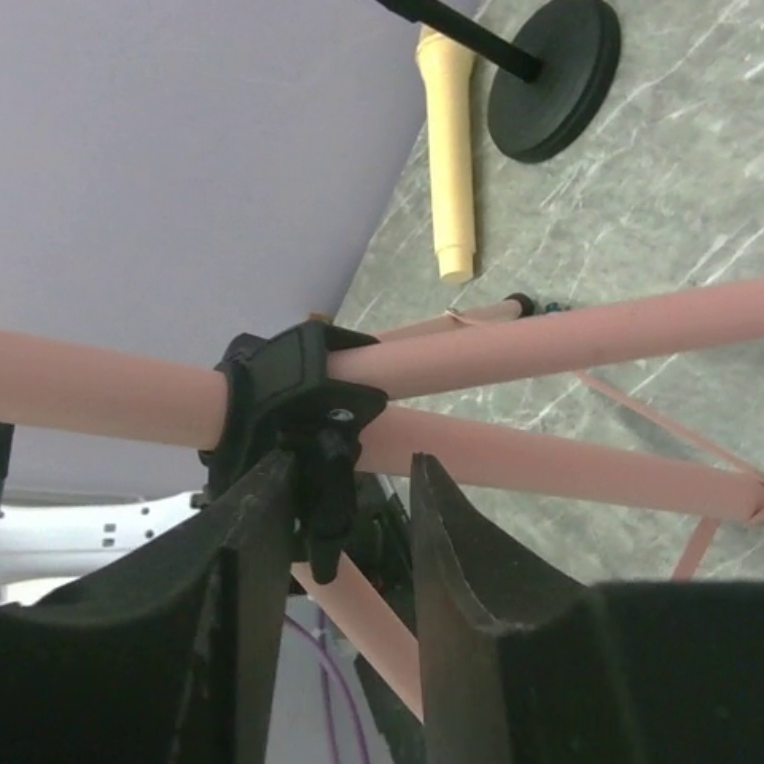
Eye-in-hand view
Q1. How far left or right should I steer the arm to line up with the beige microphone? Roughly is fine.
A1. right 58 millimetres

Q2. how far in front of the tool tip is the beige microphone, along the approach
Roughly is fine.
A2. ~401 millimetres

